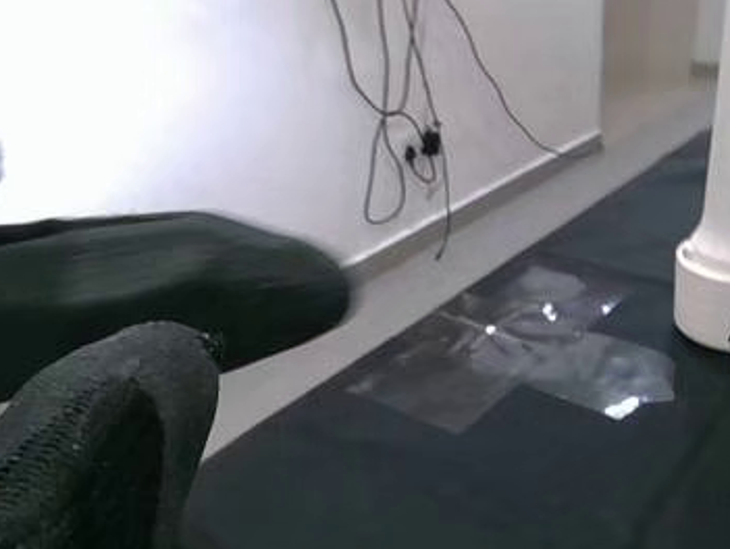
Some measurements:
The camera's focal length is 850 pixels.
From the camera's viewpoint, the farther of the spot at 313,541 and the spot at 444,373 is the spot at 444,373.
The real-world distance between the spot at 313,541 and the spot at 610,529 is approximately 0.117 m.
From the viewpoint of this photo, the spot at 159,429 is 0.084 m away.
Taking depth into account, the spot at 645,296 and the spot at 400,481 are 0.220 m apart.
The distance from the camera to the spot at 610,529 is 0.335 m.
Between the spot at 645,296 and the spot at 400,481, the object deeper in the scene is the spot at 645,296.
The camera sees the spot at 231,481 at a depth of 0.370 m.
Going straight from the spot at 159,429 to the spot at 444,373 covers 0.365 m.
